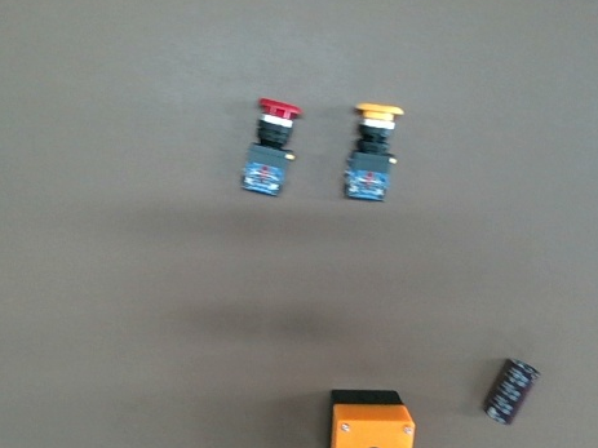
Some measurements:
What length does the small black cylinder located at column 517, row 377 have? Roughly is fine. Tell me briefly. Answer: Probably 7 cm.
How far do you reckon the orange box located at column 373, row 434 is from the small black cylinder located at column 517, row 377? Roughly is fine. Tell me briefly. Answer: Best guess: 16 cm.
